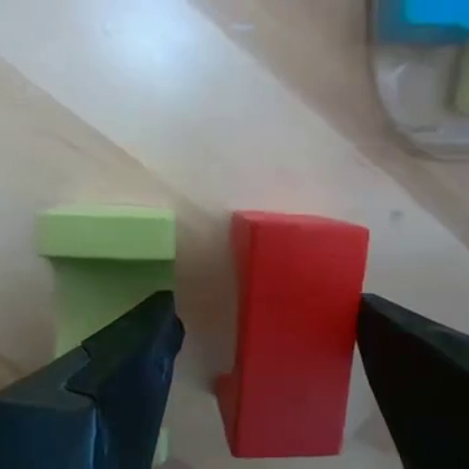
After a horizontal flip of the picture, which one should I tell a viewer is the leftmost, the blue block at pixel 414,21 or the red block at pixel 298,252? the blue block
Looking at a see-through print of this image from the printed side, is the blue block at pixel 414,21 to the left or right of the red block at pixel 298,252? right
